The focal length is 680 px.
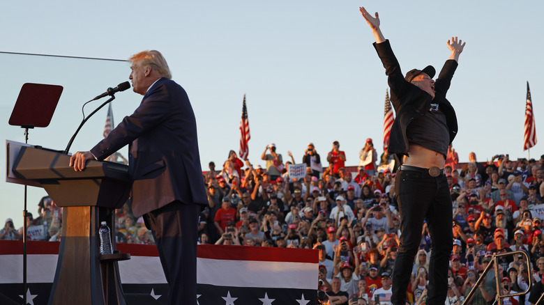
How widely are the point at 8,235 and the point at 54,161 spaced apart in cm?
181

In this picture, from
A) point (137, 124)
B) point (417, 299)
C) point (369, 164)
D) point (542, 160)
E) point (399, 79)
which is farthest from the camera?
point (369, 164)

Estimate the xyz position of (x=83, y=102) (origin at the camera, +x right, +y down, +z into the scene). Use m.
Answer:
(-1.45, -0.38, 5.23)

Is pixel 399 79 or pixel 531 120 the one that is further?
pixel 531 120

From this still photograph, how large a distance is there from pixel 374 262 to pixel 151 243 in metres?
5.37

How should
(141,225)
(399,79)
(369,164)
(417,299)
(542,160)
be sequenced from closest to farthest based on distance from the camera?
1. (399,79)
2. (141,225)
3. (417,299)
4. (542,160)
5. (369,164)

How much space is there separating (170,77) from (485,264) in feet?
25.2

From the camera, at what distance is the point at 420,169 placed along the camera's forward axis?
468 cm

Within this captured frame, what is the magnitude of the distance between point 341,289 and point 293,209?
3407 mm

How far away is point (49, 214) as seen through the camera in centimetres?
545

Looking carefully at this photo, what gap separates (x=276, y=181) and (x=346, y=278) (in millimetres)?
5948

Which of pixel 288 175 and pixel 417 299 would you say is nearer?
pixel 417 299

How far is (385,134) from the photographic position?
2267 cm

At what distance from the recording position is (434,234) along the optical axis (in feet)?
15.4

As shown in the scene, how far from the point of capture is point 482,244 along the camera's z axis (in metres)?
11.4

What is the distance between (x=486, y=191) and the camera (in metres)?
13.9

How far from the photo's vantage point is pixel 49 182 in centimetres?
407

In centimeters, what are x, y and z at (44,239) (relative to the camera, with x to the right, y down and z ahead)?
(-187, 72, 562)

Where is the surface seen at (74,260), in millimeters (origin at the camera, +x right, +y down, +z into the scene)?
(-1170, 638, 4035)

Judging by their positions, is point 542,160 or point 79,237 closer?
point 79,237

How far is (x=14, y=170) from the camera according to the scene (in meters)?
4.01

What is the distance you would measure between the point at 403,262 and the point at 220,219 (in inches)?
366

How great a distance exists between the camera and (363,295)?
1005 centimetres
